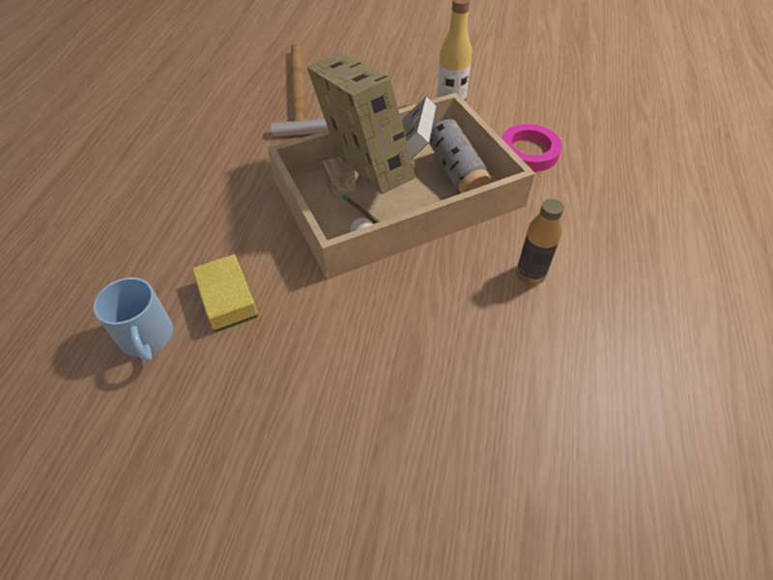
### depth of the block seen at [338, 176]
(in centimeters)
I'd say 95.2 cm.

### depth of the hammer seen at [298, 103]
(in centimeters)
I'd say 111.3 cm.

### depth of the bottle seen at [455, 54]
(in centimeters)
I'd say 100.1 cm.

